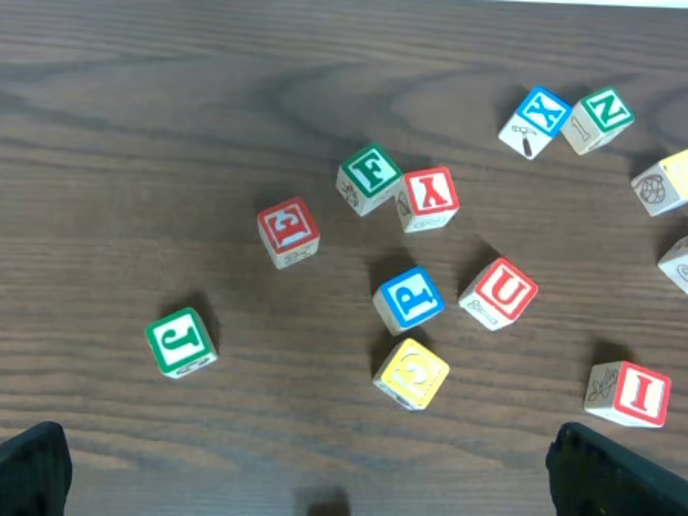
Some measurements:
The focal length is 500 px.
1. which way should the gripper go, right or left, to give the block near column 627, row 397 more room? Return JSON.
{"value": "left"}
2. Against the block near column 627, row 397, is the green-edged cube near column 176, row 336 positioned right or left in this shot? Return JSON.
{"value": "left"}
